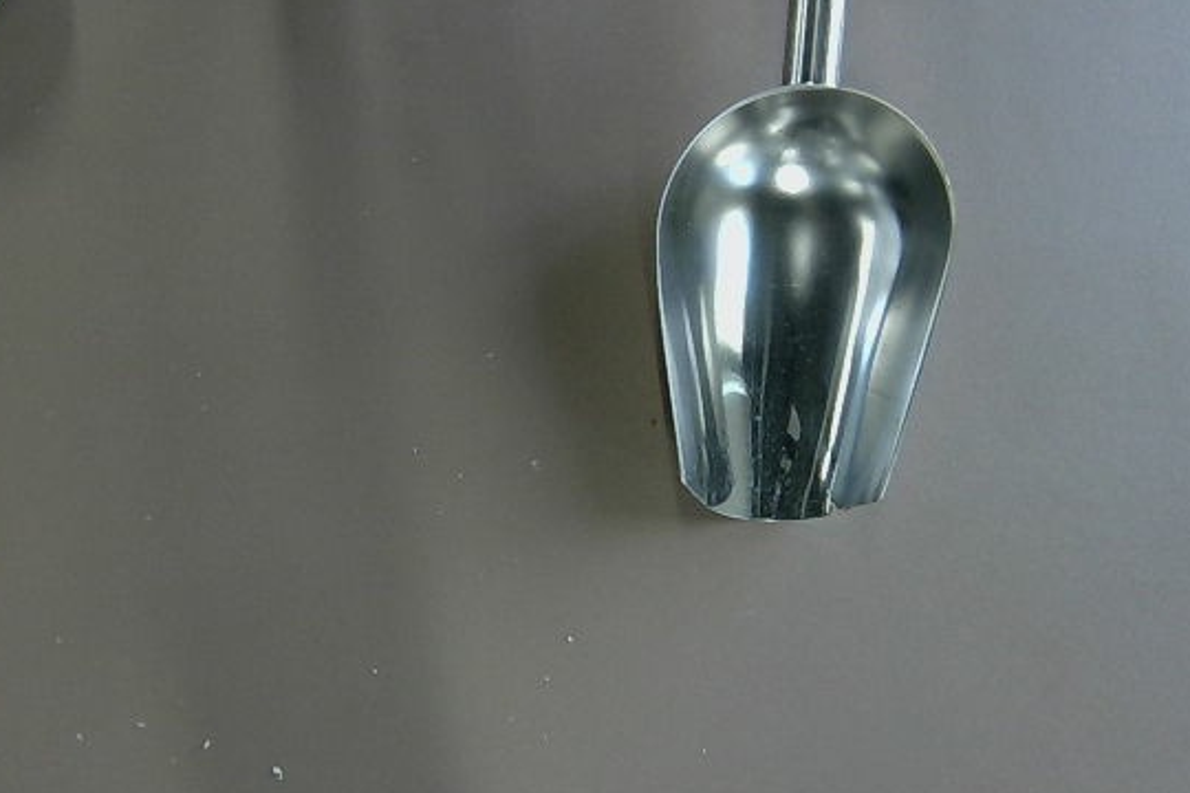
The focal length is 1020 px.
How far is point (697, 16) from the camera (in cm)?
38.0
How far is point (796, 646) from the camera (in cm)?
36.6
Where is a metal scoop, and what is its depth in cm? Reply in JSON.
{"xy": [807, 203], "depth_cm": 35.2}
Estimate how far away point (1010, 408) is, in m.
0.37
